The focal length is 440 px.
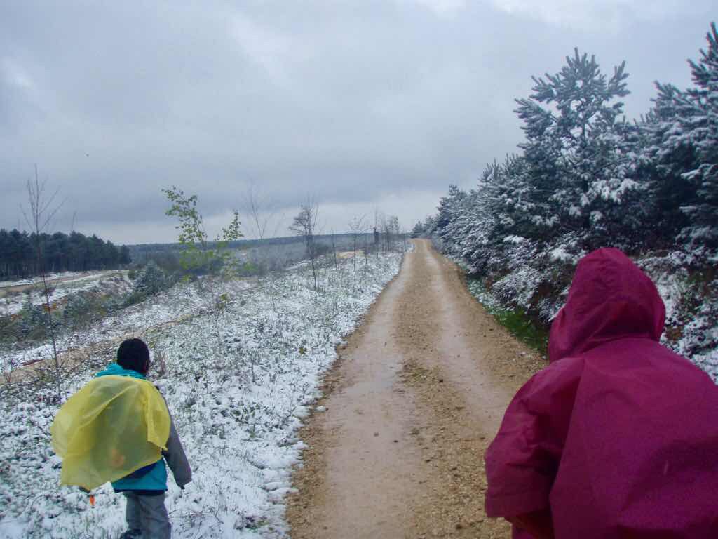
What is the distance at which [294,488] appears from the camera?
17.6ft

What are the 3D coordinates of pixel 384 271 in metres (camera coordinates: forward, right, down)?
(32.94, 1.90, 0.13)

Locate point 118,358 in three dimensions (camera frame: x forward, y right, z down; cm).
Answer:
(340, -185, 69)

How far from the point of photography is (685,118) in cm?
883

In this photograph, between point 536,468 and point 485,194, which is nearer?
point 536,468

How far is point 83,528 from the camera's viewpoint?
4.29 m

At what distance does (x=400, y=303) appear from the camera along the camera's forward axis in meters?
18.6

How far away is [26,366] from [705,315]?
16285mm

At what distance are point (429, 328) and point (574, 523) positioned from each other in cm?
1204

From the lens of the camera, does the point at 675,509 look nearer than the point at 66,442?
Yes

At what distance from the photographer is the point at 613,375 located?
1.58 meters

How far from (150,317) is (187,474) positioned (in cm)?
2263

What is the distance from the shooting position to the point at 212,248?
11.1 meters

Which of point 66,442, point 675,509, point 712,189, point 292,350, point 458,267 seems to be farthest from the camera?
point 458,267

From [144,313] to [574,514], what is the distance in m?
27.0

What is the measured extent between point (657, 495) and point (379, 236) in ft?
209

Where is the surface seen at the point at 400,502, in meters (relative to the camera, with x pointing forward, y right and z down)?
(4.86, 0.46, 2.55)

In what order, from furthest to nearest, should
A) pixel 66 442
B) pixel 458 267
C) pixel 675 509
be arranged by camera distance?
pixel 458 267 > pixel 66 442 > pixel 675 509

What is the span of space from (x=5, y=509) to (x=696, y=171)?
11342mm

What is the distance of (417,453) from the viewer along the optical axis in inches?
235

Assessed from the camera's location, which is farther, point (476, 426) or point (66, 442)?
point (476, 426)

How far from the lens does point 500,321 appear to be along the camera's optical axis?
14.0 m

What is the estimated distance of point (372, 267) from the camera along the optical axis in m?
32.5
